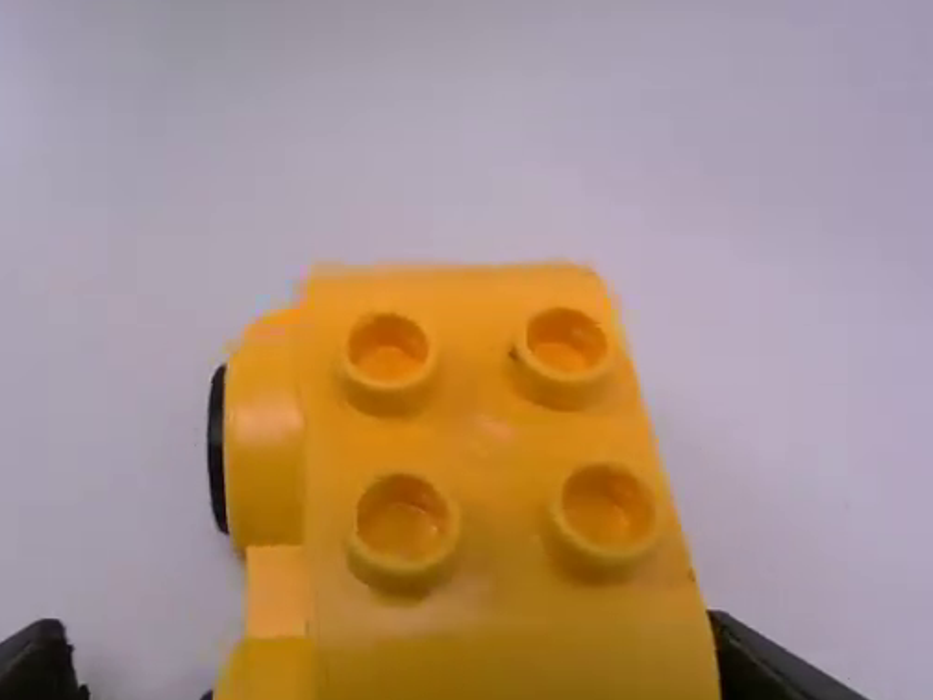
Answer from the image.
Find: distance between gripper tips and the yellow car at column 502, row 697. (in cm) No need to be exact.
around 3 cm
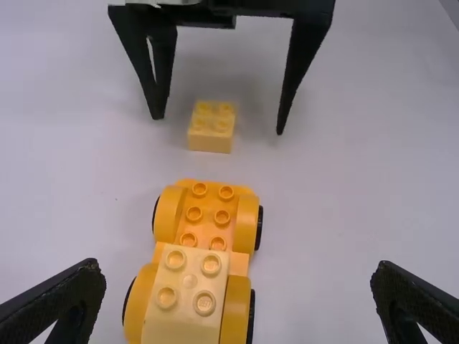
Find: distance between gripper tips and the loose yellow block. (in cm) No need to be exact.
around 13 cm
